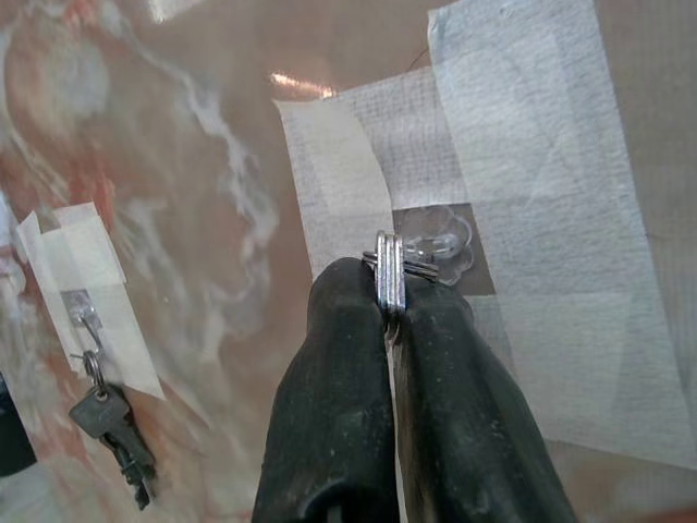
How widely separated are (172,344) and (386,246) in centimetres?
13.9

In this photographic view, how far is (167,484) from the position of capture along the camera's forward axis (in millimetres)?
253

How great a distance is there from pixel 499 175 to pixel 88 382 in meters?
0.280

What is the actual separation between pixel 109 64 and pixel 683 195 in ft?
0.639

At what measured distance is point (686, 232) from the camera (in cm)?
8.7

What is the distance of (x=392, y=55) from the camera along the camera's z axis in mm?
108

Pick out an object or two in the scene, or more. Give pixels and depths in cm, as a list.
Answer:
- keys [389,272]: 10.7 cm
- hanging dark key [108,425]: 24.2 cm

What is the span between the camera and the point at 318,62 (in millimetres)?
120

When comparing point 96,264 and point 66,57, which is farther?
point 96,264

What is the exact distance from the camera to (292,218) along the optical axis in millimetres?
142

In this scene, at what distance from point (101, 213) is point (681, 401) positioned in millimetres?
229

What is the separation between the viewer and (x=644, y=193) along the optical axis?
8.8 centimetres

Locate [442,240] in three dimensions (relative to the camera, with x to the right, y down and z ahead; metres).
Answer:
(0.025, -0.006, 0.116)

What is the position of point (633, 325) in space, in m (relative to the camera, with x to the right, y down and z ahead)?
(0.064, 0.014, 0.097)

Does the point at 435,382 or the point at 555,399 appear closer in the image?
the point at 435,382

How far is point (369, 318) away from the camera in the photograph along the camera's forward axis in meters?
0.078

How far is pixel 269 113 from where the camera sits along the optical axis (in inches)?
5.30

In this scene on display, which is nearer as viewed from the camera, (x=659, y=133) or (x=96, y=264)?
(x=659, y=133)
